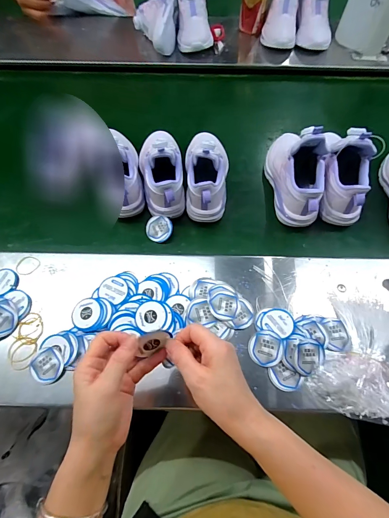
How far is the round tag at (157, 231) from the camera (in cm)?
56.3
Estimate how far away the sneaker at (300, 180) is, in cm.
55.4
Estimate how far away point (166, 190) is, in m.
0.534
